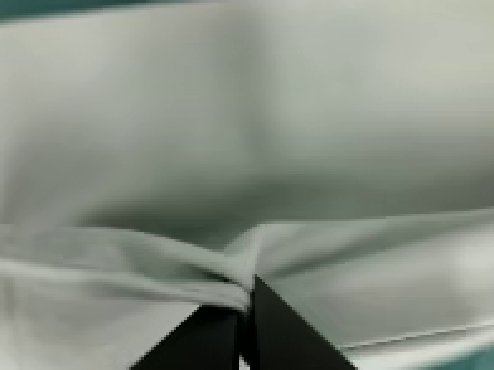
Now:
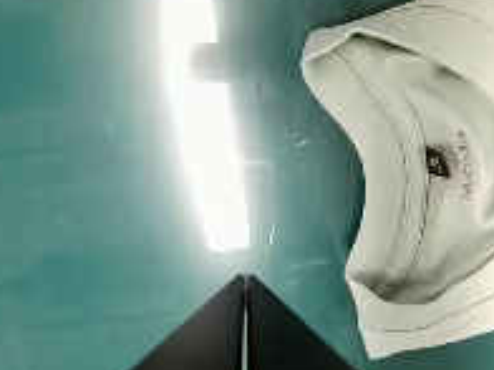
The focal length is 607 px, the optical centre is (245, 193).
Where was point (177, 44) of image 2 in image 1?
out of view
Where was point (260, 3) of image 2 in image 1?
out of view
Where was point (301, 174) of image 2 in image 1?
out of view
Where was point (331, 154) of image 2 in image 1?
out of view
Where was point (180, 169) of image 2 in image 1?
out of view
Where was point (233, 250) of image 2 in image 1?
out of view
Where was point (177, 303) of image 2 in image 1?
out of view
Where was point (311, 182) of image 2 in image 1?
out of view
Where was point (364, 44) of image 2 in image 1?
out of view
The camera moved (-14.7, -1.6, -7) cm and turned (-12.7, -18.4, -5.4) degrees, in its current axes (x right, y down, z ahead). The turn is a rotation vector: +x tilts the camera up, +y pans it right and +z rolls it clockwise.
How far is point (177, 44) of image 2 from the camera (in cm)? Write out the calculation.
Same point in image 1: out of view, so can't triangulate
Depth ~ 32.7 cm
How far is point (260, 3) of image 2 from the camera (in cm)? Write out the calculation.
Same point in image 1: out of view, so can't triangulate
Depth ~ 31.6 cm
